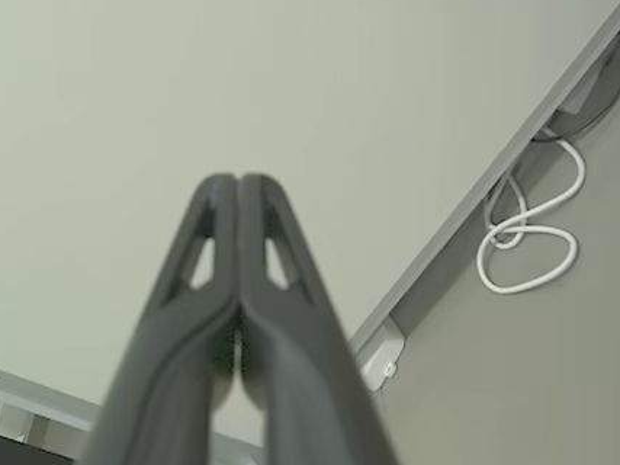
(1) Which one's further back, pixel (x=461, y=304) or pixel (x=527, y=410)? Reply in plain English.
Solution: Pixel (x=461, y=304) is deeper.
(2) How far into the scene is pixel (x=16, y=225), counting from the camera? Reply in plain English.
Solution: It's roughly 0.847 m from the lens.
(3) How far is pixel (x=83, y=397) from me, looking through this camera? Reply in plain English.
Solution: I'd estimate 1.030 m.
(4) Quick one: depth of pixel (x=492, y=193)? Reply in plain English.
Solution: Maybe 0.969 m.
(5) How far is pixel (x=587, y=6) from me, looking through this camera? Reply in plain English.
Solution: Its depth is about 0.761 m.
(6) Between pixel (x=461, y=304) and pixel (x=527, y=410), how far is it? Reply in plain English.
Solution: Just about 0.197 m.
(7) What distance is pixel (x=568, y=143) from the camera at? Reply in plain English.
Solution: About 0.882 m.
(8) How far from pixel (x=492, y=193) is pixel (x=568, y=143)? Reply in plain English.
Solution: About 0.125 m.
